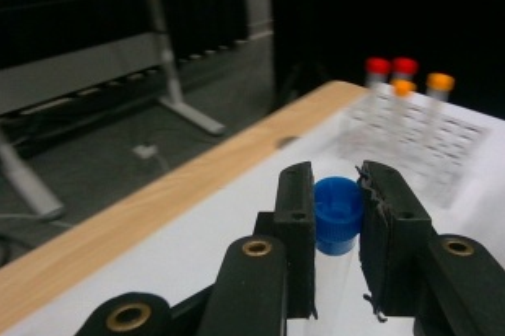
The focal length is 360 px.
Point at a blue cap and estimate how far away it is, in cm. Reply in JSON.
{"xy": [338, 191], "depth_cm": 10.0}
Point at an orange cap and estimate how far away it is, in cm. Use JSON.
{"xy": [440, 82], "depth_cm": 39.8}
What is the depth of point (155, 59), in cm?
167.8
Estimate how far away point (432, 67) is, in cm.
114.8
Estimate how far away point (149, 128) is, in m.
1.70
